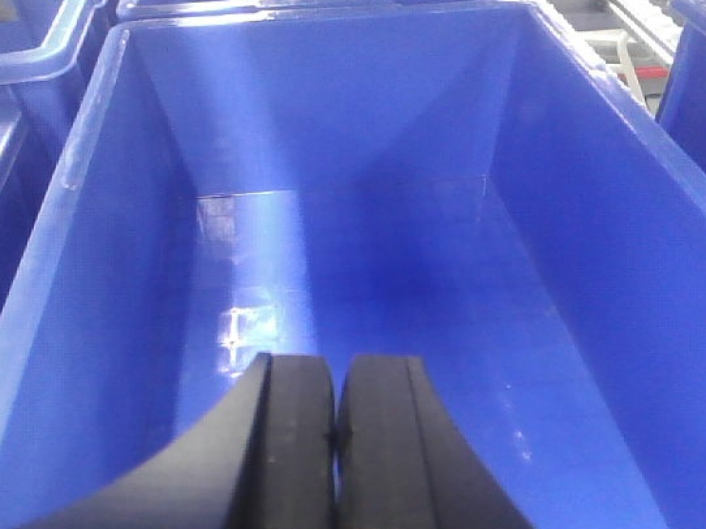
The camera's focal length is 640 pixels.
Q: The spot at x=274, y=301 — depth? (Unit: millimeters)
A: 509 mm
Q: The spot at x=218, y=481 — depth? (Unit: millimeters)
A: 76 mm
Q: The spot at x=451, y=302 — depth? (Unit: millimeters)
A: 508 mm
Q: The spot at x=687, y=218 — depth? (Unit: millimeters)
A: 348 mm
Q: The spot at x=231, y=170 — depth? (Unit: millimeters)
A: 596 mm
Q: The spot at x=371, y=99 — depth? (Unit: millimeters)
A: 566 mm
